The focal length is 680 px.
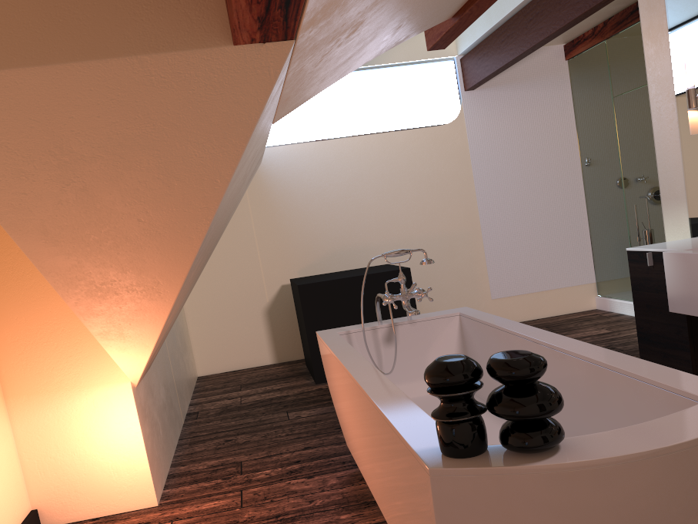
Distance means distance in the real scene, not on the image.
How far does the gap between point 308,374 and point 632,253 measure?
2.91 meters

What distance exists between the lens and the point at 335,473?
3.23 metres

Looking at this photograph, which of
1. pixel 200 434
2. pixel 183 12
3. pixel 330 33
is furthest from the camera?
pixel 200 434

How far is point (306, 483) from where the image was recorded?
3.15 m

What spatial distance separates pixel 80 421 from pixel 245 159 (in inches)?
68.5

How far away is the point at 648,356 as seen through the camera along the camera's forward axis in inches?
133

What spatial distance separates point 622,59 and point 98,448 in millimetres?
4933

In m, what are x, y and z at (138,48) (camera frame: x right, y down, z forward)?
(-0.42, -0.43, 1.39)

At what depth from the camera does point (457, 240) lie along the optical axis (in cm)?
639

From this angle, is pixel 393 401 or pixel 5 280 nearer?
pixel 393 401

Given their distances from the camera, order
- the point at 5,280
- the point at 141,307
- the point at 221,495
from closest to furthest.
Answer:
the point at 141,307
the point at 5,280
the point at 221,495

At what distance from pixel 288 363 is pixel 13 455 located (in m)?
3.28

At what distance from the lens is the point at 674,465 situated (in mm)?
1332

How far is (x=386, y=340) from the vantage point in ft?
10.9

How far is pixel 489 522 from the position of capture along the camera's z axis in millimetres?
1380

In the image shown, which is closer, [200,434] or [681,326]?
[681,326]

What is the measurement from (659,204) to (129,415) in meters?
4.35

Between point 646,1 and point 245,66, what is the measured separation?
291 cm

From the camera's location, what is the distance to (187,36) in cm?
141

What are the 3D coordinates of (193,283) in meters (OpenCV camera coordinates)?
(-0.76, 0.11, 3.31)

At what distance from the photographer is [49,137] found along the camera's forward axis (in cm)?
154

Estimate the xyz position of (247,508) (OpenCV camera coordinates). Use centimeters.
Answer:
(-45, 109, 296)

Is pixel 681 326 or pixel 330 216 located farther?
pixel 330 216
